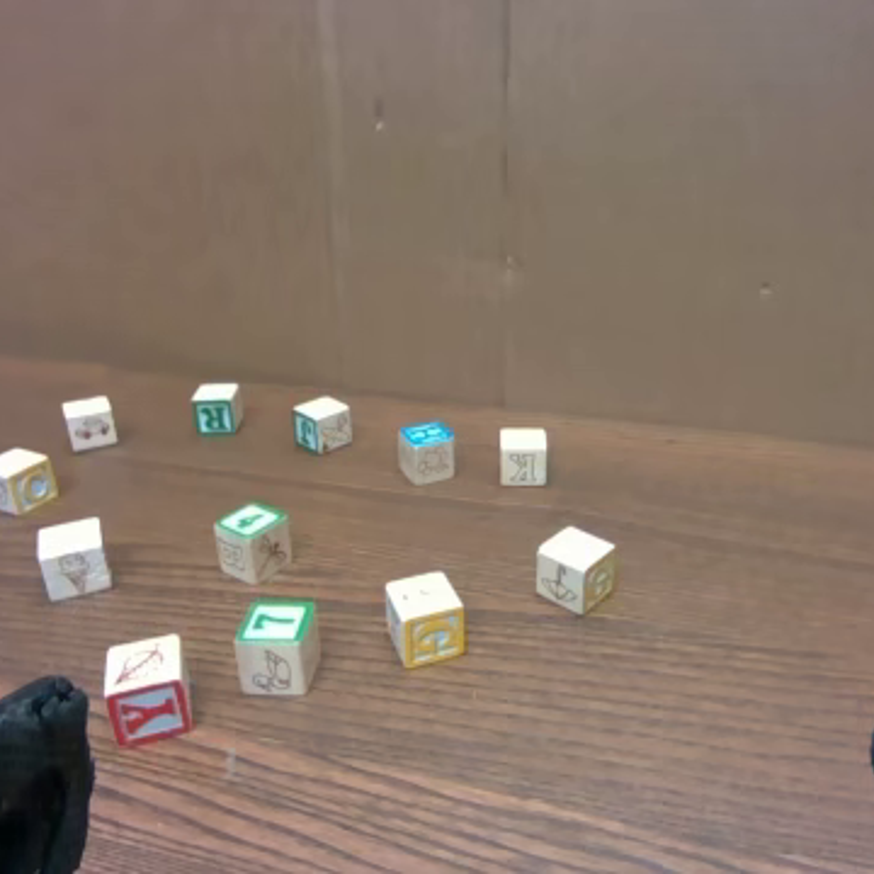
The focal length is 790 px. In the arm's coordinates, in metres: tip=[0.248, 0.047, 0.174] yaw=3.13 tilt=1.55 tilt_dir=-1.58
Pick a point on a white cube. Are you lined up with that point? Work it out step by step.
White cube: pixel (574, 562)
Where the gripper would land if lowered straight down: below the image
Offset right in the image: about 0.037 m
Offset up in the image: about 0.265 m
Image right, in the arm's axes = (cos(yaw), sin(yaw)) = (cos(3.13), sin(3.13)) = (-1.000, 0.012)
Image up, in the arm's axes = (-sin(yaw), cos(yaw)) = (-0.012, -1.000)
Move = offset right * image right + offset up * image up = 0.037 * (-1.000, 0.012) + 0.265 * (-0.012, -1.000) = (-0.040, -0.265) m
New position = tip + move = (0.248, 0.047) + (-0.040, -0.265) = (0.208, -0.218) m
Length of the move = sqrt((-0.040)^2 + (-0.265)^2) = 0.268 m
Lined up (within 0.02 m)? 0.268 >= 0.02, so no
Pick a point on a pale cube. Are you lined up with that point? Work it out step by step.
Pale cube: pixel (277, 632)
Where the gripper would land if lowered straight down: below the image
Offset right in the image: about -0.098 m
Offset up in the image: about 0.203 m
Image right, in the arm's axes = (cos(yaw), sin(yaw)) = (cos(3.13), sin(3.13)) = (-1.000, 0.012)
Image up, in the arm's axes = (-sin(yaw), cos(yaw)) = (-0.012, -1.000)
Move = offset right * image right + offset up * image up = -0.098 * (-1.000, 0.012) + 0.203 * (-0.012, -1.000) = (0.096, -0.204) m
New position = tip + move = (0.248, 0.047) + (0.096, -0.204) = (0.344, -0.157) m
Length of the move = sqrt(0.096^2 + (-0.204)^2) = 0.225 m
Lined up (within 0.02 m)? 0.225 >= 0.02, so no
